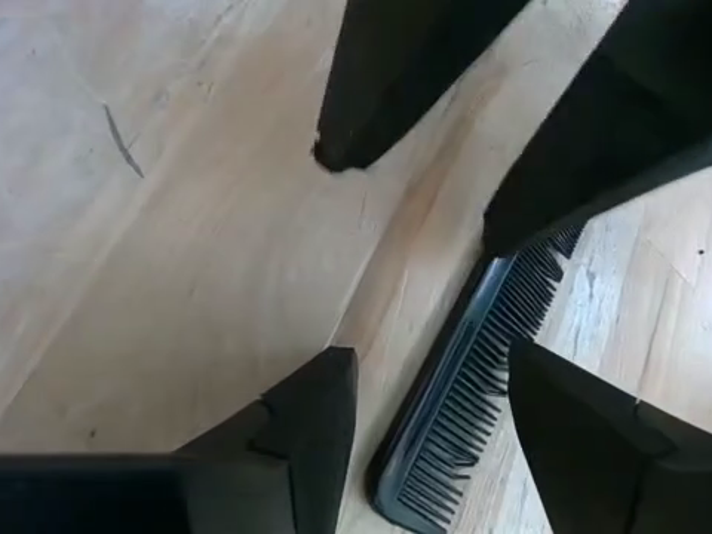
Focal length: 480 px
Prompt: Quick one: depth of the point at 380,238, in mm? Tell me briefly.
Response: From the lens, the point at 380,238 is about 114 mm away.

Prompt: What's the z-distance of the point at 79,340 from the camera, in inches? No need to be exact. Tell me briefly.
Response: The distance between the lens and the point at 79,340 is 3 in.

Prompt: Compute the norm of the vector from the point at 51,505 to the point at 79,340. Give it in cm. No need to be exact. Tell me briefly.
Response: Taking depth into account, the point at 51,505 and the point at 79,340 are 5 cm apart.

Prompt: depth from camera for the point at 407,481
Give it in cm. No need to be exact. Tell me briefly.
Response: From where the picture was taken, the point at 407,481 is about 11 cm away.

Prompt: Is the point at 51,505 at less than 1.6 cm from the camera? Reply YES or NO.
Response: NO

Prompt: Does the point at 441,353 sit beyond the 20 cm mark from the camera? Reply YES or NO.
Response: NO

